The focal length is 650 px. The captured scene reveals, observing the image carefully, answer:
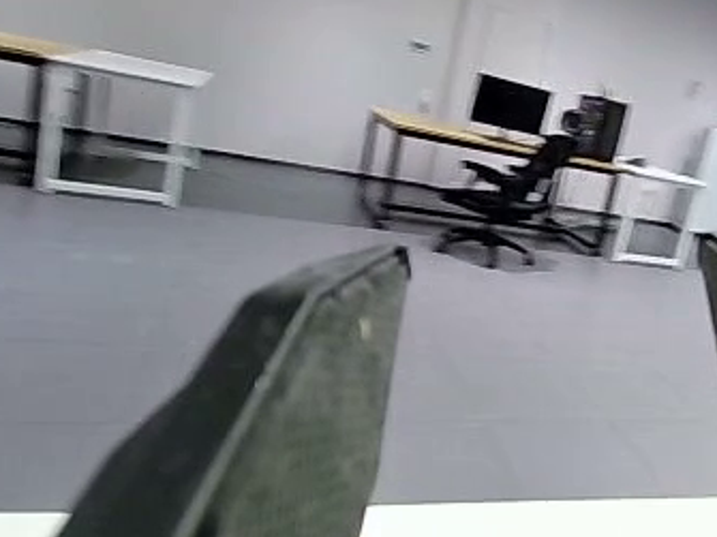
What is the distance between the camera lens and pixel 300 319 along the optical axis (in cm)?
7.0

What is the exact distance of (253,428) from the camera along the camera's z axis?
6.2 centimetres

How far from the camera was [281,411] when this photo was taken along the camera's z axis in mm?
64

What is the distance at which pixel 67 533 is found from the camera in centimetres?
5.8

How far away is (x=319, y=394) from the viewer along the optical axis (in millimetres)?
71

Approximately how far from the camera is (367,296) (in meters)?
0.08

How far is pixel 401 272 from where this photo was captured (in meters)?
0.10
